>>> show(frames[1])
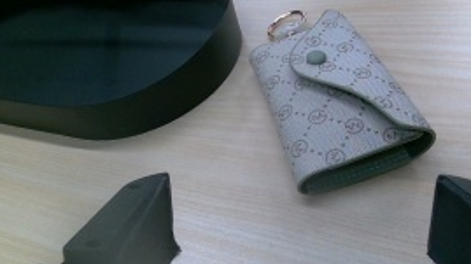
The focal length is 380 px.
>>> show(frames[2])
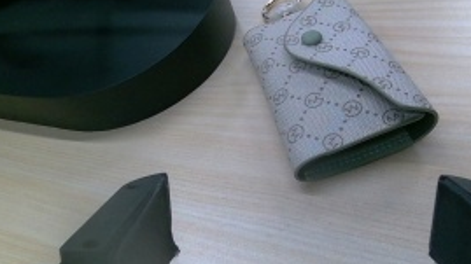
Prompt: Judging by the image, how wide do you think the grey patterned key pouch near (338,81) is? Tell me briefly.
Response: 0.059 m wide.

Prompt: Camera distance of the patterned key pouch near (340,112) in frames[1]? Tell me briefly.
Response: Depth: 0.179 m.

